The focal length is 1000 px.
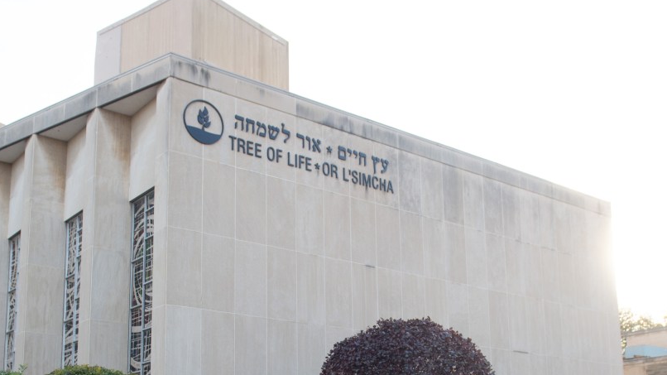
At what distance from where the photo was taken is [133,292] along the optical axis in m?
23.5

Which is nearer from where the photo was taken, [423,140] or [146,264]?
[146,264]

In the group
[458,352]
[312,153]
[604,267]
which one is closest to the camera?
[458,352]

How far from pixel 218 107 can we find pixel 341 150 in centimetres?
399

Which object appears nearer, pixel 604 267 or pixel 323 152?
pixel 323 152

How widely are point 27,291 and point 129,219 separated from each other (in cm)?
330

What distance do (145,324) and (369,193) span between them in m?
7.07

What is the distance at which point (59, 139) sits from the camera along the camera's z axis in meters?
26.3

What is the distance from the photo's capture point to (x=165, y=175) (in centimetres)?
2217

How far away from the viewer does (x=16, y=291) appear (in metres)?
26.8

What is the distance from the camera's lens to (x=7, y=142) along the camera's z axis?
87.8 ft

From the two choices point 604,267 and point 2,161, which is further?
point 604,267

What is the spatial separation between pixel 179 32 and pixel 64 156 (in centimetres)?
450

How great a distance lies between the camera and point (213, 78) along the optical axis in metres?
23.5

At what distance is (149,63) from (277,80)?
18.0 feet

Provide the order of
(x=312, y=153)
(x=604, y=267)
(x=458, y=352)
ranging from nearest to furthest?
(x=458, y=352) → (x=312, y=153) → (x=604, y=267)

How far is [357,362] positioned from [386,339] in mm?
785

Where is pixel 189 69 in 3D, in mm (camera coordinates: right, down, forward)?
(-3348, -2744, 23141)

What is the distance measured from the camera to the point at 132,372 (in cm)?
2303

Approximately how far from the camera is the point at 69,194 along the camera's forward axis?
2584cm

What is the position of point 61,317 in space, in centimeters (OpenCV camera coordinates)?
(-686, 328, 2514)

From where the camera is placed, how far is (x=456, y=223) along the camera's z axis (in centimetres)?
2877

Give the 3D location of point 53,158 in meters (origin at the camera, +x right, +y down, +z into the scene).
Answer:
(-7.37, -0.76, 26.22)
